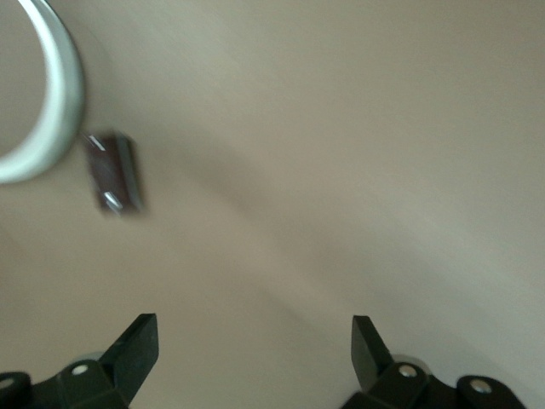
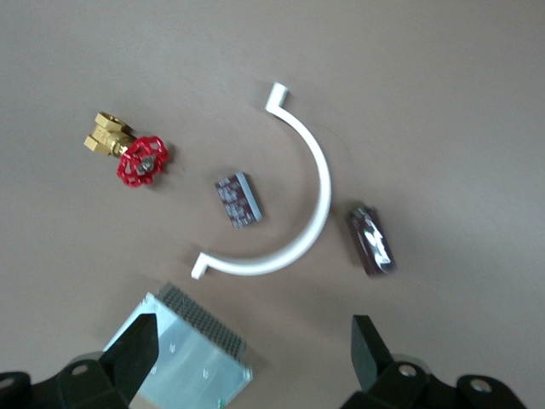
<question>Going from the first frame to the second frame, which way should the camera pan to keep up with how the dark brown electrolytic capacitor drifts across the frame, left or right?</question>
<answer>right</answer>
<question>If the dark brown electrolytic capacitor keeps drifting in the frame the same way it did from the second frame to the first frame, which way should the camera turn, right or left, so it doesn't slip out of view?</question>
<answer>left</answer>
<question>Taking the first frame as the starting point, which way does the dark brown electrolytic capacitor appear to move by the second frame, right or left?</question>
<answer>right</answer>
